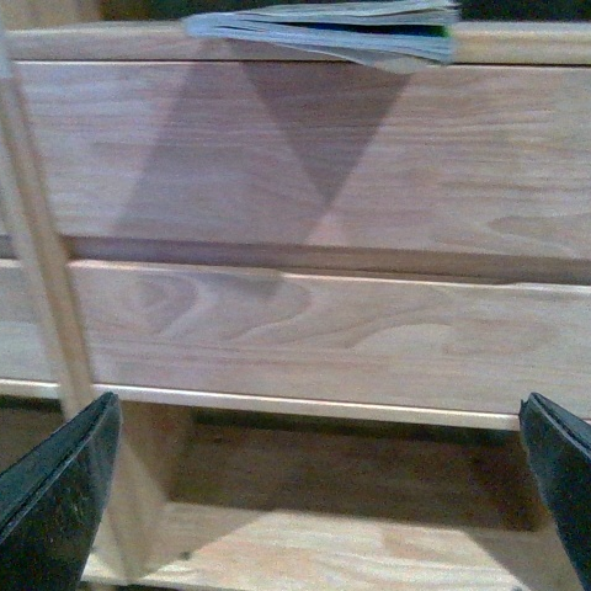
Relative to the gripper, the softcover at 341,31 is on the right.
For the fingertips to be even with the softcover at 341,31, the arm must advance 24.5 centimetres.
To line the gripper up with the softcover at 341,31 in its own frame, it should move 2.8 centimetres right and 6.4 centimetres up.
